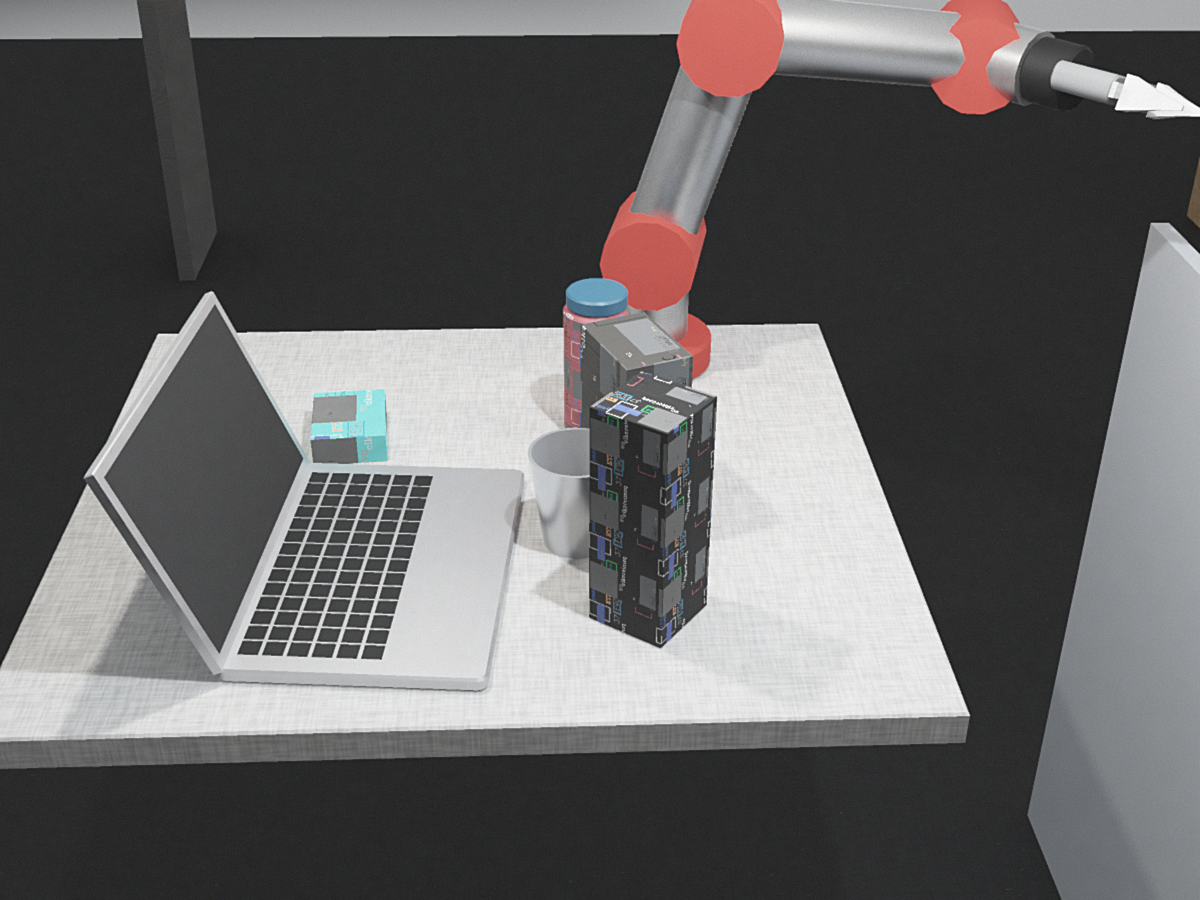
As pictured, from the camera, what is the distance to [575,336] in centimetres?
137.0

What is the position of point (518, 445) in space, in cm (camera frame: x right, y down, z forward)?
(-7.8, -0.4, 142.3)

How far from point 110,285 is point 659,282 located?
245.3 cm

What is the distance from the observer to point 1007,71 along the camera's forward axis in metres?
1.439

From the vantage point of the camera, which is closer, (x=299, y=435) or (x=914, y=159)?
(x=299, y=435)

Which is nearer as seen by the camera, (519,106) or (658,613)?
(658,613)

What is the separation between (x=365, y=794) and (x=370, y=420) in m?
0.878

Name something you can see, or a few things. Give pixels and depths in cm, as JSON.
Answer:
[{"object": "cup", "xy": [562, 491], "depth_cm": 121.6}]

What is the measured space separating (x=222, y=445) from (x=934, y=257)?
281.8cm

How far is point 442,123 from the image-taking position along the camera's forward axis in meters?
4.619

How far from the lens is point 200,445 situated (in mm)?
1184

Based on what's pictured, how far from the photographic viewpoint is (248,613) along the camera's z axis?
3.852 feet

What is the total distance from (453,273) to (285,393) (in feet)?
7.118

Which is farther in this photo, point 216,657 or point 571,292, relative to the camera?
point 571,292

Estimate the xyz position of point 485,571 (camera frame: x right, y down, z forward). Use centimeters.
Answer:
(-9.4, 10.0, 122.5)

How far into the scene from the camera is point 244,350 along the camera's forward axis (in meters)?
1.312

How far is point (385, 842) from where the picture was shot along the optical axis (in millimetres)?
2025

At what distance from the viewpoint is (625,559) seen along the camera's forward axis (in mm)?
1137
